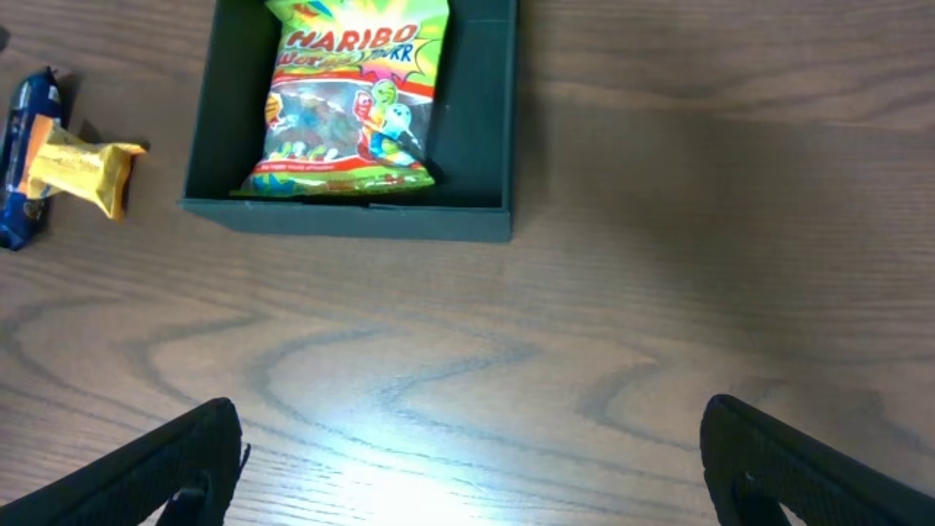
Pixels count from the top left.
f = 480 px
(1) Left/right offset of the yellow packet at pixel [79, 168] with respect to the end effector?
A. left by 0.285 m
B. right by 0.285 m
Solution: A
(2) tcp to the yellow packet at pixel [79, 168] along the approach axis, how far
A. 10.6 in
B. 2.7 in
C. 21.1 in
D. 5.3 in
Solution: A
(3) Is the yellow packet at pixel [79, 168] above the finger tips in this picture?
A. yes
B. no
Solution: A
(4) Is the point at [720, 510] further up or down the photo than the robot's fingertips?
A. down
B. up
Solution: A
